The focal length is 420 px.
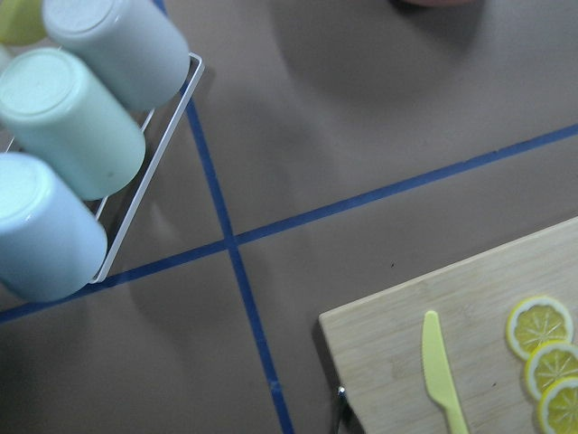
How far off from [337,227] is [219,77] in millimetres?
186

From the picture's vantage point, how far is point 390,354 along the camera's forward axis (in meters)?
0.369

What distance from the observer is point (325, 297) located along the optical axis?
0.389m

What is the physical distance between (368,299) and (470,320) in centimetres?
9.2

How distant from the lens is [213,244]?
1.292 feet

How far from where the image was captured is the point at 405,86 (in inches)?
16.25

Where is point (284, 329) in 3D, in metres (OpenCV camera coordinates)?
(-0.005, 0.101, 0.385)

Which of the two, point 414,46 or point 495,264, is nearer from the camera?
point 495,264

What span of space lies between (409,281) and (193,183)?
221 millimetres

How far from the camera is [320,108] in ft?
1.344

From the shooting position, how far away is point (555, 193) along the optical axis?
0.400m

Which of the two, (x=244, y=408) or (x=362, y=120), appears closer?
(x=244, y=408)

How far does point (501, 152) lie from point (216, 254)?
0.291 metres

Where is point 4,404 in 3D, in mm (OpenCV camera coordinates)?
(-256, 166, 375)

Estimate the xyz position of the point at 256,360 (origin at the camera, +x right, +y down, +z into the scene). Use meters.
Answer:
(-0.030, 0.128, 0.382)

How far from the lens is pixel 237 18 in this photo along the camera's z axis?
41.9cm

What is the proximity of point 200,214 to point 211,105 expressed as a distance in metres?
0.108

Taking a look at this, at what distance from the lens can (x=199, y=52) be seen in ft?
1.363

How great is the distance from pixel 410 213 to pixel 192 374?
25.0 centimetres

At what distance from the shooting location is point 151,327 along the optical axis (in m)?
0.384
